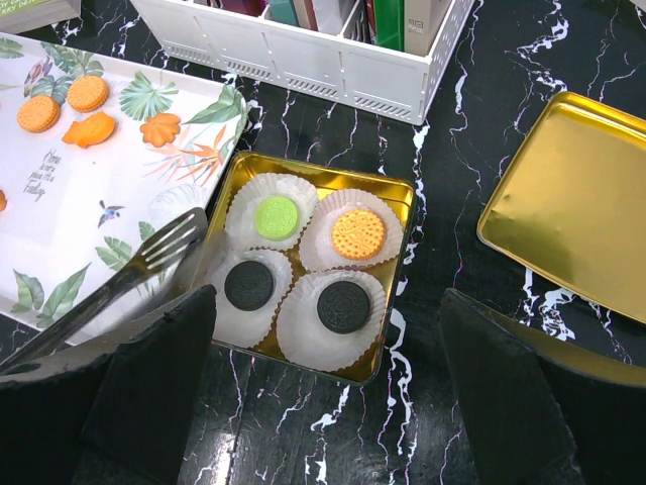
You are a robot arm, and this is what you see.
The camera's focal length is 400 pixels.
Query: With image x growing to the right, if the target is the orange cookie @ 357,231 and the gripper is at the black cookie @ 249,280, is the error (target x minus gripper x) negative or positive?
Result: positive
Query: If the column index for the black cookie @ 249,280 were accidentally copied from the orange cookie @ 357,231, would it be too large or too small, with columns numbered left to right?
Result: too large
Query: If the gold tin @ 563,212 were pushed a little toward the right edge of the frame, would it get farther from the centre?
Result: yes
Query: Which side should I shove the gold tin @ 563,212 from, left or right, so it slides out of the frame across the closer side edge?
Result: left
